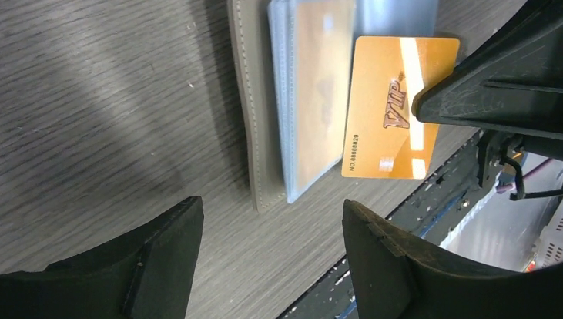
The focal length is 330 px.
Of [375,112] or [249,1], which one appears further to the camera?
[375,112]

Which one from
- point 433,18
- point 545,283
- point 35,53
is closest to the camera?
point 545,283

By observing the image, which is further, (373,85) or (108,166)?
(373,85)

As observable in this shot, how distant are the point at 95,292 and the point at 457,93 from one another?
0.184 metres

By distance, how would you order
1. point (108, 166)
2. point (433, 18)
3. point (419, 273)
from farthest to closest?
point (433, 18)
point (108, 166)
point (419, 273)

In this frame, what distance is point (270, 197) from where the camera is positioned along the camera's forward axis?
17.0 cm

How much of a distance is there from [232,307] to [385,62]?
0.167 meters

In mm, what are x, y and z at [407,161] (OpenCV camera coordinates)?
(78, 1, 207)

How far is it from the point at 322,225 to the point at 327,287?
0.064 meters

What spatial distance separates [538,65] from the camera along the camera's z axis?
0.548 ft

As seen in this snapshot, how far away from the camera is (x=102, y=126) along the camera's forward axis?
0.404 ft

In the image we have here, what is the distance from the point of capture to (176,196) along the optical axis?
0.153 metres

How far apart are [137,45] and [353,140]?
12.6 centimetres

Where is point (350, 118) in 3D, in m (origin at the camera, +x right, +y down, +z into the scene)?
(0.040, -0.023, 0.191)

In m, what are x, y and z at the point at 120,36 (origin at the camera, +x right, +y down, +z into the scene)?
(-0.057, -0.044, 0.117)

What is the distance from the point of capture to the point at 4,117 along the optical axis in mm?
104

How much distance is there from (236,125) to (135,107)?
0.047 m

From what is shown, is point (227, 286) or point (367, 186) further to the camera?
point (367, 186)

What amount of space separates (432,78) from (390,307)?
13.8cm

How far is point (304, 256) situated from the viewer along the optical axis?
230 mm

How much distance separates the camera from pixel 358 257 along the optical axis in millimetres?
119

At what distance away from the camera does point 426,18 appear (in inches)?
7.95

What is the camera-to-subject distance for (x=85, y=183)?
12.6 cm
